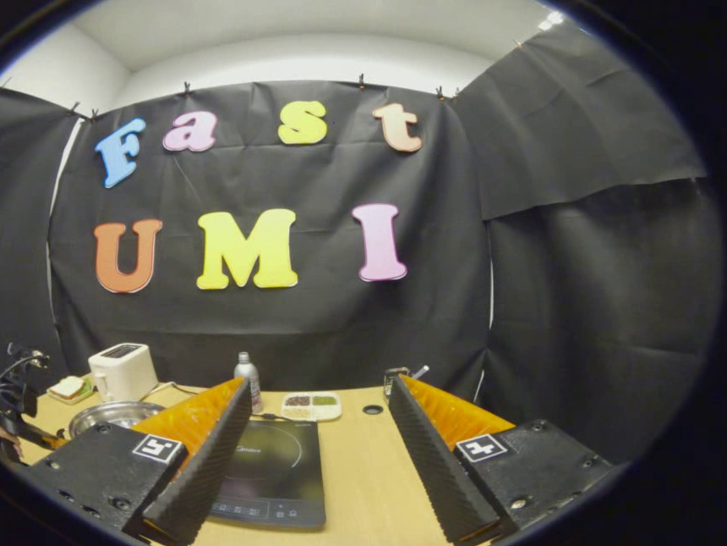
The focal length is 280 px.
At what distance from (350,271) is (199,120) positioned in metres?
0.977

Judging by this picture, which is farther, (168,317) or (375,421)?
(168,317)

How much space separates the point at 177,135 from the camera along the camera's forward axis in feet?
2.580

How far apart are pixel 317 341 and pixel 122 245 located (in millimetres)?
866

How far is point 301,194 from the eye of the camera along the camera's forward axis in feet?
3.161

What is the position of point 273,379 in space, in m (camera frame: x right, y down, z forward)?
(-0.310, 0.437, 0.866)

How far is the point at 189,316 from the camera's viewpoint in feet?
2.667

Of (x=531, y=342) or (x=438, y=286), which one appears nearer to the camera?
(x=531, y=342)

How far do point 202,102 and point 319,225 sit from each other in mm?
894

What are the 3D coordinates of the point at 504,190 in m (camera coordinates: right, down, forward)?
(0.555, -0.350, 0.898)

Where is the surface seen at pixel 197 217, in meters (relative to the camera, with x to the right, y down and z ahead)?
(-0.605, -0.241, 0.848)

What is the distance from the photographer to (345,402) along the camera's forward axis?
2.279ft

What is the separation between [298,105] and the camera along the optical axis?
3.239 feet

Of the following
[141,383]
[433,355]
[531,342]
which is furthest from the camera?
[433,355]

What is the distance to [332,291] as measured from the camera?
0.930m

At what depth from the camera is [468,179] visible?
3.416ft

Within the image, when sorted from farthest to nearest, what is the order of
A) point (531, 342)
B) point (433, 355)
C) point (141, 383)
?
point (433, 355), point (531, 342), point (141, 383)

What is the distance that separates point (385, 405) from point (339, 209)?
75.8 cm

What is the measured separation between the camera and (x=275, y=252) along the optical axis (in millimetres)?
923

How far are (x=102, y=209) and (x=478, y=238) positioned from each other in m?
1.550

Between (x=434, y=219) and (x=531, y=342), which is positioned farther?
(x=434, y=219)

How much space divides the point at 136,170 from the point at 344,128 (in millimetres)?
916

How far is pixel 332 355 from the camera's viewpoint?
2.997 feet
